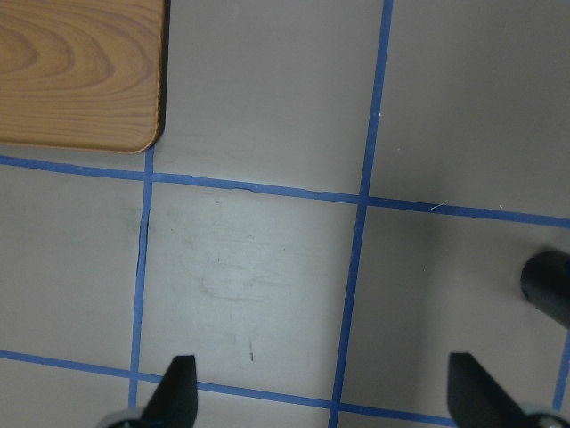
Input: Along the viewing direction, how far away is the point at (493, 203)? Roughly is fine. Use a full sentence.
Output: Relative to the camera, the point at (493, 203) sits at a depth of 436 millimetres.
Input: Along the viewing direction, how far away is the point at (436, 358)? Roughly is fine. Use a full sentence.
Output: Relative to the camera, the point at (436, 358) sits at a depth of 458 millimetres.
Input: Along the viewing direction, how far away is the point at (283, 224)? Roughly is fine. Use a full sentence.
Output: Relative to the camera, the point at (283, 224) sits at a depth of 456 millimetres.
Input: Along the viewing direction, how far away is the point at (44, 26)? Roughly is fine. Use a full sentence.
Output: Relative to the camera, the point at (44, 26) sits at a depth of 453 millimetres.
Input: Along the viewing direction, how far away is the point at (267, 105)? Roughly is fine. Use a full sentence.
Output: Relative to the camera, the point at (267, 105) sits at a depth of 444 millimetres.
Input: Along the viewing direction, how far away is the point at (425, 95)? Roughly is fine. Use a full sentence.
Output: Relative to the camera, the point at (425, 95) sits at a depth of 429 millimetres.
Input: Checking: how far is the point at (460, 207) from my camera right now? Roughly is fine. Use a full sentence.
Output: The distance between the camera and the point at (460, 207) comes out to 439 millimetres.
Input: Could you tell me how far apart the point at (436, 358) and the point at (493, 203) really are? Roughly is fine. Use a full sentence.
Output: The estimated distance from the point at (493, 203) to the point at (436, 358) is 180 millimetres.
